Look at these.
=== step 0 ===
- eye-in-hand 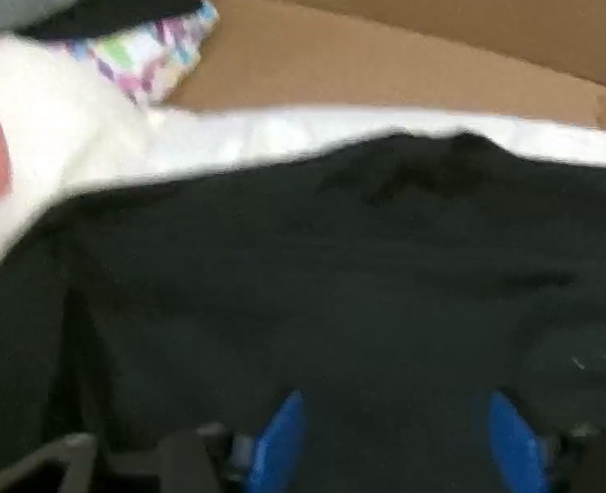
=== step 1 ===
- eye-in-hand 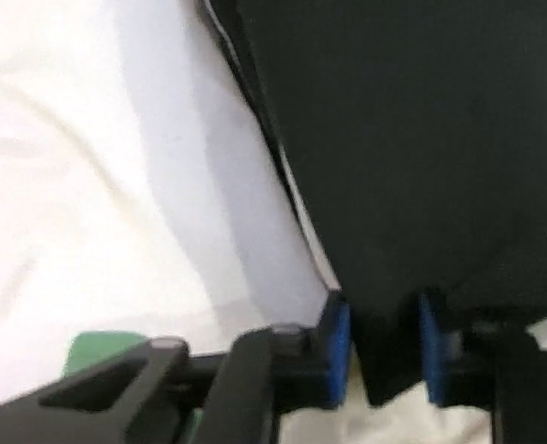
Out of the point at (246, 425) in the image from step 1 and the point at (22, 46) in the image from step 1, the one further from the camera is the point at (22, 46) in the image from step 1.
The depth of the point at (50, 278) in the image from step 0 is 23.4 centimeters.
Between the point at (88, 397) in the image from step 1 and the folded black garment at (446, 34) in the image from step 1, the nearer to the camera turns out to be the point at (88, 397) in the image from step 1.
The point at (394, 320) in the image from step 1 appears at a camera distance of 15.5 centimeters.
